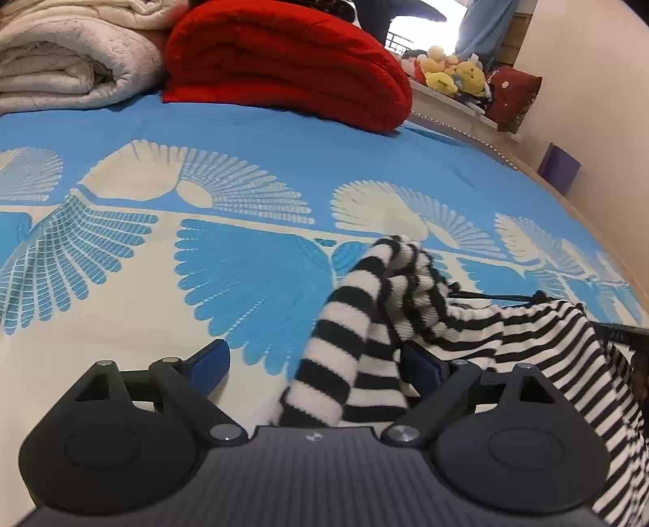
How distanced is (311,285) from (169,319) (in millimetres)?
110

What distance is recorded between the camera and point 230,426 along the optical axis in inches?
2.42

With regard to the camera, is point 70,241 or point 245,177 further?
point 245,177

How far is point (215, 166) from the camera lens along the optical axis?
1.112ft

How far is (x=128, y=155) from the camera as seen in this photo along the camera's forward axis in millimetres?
297

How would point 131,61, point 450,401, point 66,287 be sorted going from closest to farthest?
point 450,401
point 66,287
point 131,61

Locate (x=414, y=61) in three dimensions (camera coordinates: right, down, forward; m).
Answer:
(0.542, -1.159, 1.315)

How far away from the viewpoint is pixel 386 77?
0.553 m

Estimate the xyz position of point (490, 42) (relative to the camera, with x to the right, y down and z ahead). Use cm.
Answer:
(110.2, -144.8, 125.9)

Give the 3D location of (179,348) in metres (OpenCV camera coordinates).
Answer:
(-0.082, 0.047, 0.165)

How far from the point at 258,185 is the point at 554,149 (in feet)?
4.962

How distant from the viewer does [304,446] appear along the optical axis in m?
0.056

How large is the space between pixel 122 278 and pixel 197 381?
13.2 cm

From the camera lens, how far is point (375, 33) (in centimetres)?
66.0

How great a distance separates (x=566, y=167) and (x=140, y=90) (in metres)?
1.704

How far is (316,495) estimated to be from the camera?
4.2 centimetres

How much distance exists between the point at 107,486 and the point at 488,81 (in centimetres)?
185.1

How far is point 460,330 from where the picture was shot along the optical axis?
0.200 m

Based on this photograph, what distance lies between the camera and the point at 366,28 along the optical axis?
25.52 inches

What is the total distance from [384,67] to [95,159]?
0.580m

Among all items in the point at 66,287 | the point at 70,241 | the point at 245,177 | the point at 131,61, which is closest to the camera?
the point at 66,287

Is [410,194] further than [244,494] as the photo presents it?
Yes
